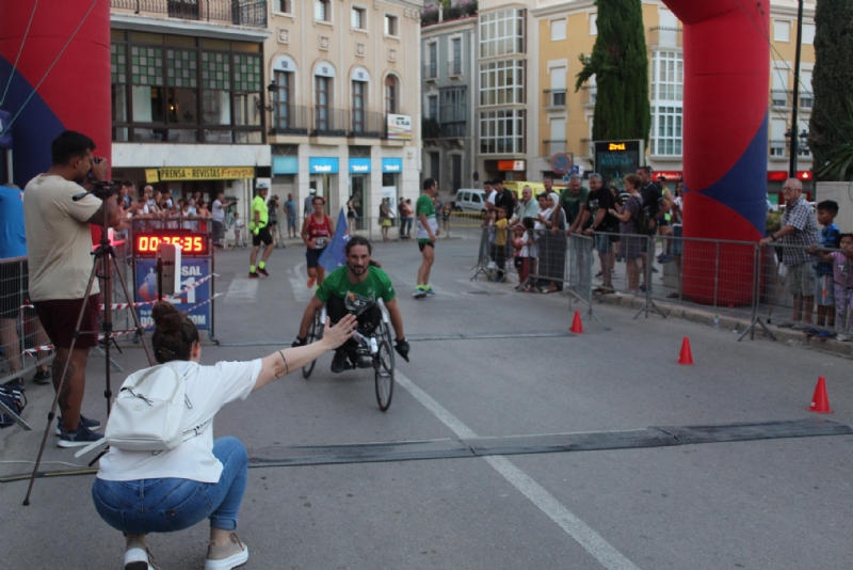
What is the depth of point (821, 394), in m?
7.285
